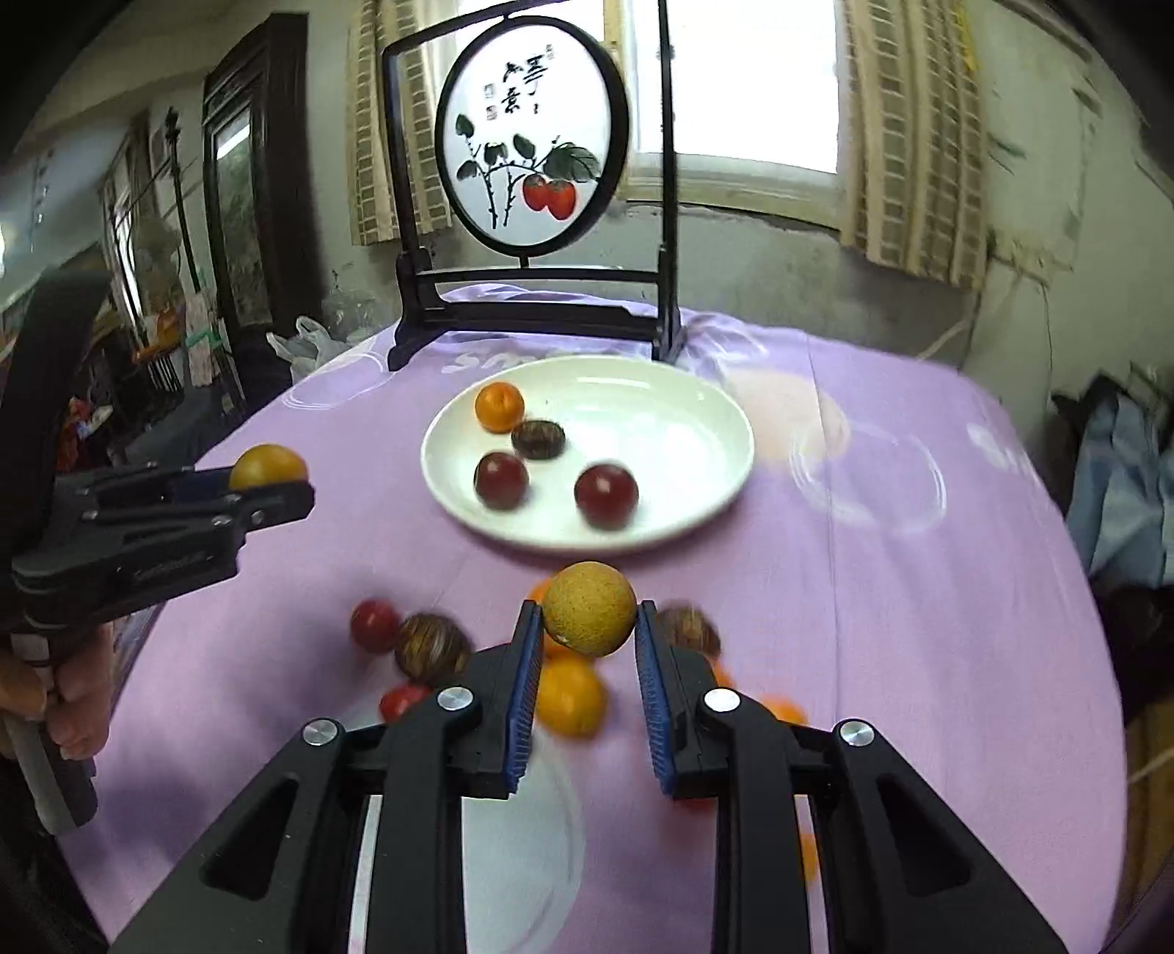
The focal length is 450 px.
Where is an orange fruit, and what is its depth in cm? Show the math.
Location: (499, 405)
Edges: (499, 381), (499, 433)
Size in the image = 433 - 381 = 52 px
True size ≈ 4.5 cm
Distance = focal length * true size / size in the image = 450 * 4.5 / 52 = 38.9 cm
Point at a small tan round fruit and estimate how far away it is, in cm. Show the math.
Location: (588, 604)
Edges: (570, 647), (611, 566)
Size in the image = sqrt((611 - 570)^2 + (647 - 566)^2) = 91 px
True size ≈ 2.3 cm
Distance = focal length * true size / size in the image = 450 * 2.3 / 91 = 11.4 cm
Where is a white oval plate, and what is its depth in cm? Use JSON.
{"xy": [646, 415], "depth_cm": 40.0}
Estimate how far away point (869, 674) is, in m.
0.205
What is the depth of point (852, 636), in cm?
22.5
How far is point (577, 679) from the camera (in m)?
0.194
